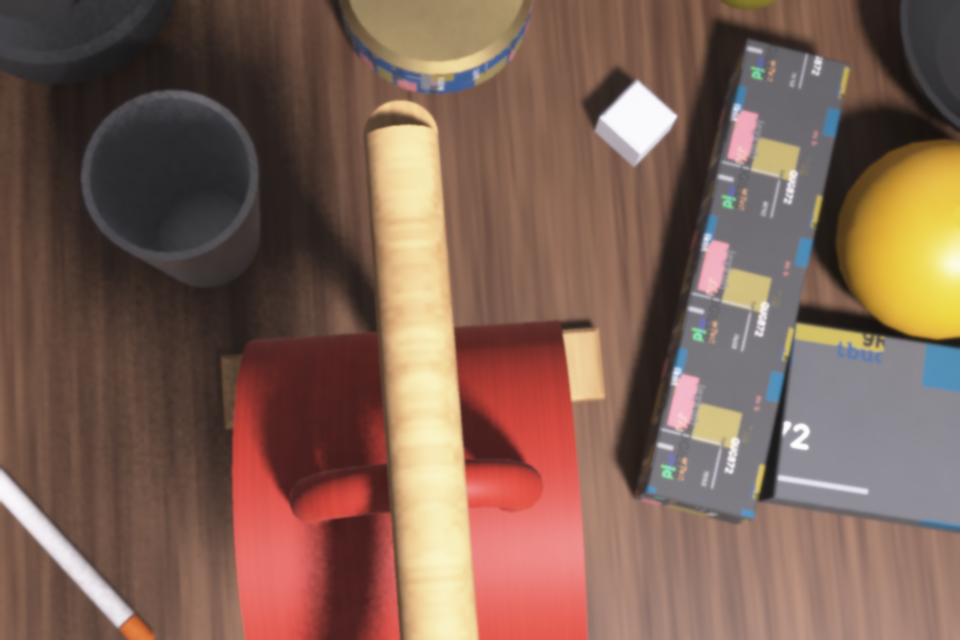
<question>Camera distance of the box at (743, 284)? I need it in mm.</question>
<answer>Looking through the camera, the box at (743, 284) is about 648 mm away.</answer>
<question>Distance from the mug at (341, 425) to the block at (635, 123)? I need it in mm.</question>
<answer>The Euclidean distance from the block at (635, 123) to the mug at (341, 425) measures 346 mm.</answer>
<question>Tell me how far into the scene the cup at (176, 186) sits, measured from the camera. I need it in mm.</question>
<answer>The cup at (176, 186) has a depth from the camera of 669 mm.</answer>
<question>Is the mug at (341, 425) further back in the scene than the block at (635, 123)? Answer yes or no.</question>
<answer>No.</answer>
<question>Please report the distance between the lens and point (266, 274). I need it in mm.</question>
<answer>The distance between the lens and point (266, 274) is 680 mm.</answer>
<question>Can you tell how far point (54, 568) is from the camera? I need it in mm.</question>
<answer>In this image, the depth of point (54, 568) is roughly 655 mm.</answer>
